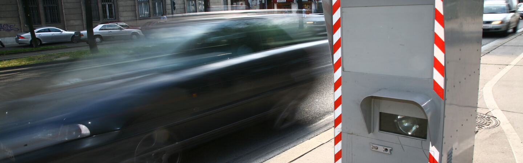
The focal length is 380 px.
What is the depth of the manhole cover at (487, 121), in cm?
480.1
